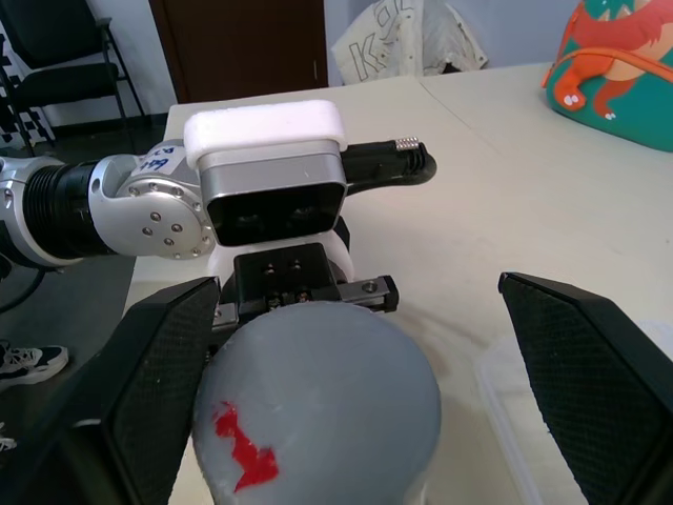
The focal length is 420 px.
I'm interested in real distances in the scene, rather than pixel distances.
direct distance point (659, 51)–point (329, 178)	0.511 m
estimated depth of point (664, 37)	0.431 m
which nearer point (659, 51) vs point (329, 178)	point (329, 178)
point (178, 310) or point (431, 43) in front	point (178, 310)
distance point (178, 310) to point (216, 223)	0.049 m
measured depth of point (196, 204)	0.215 m
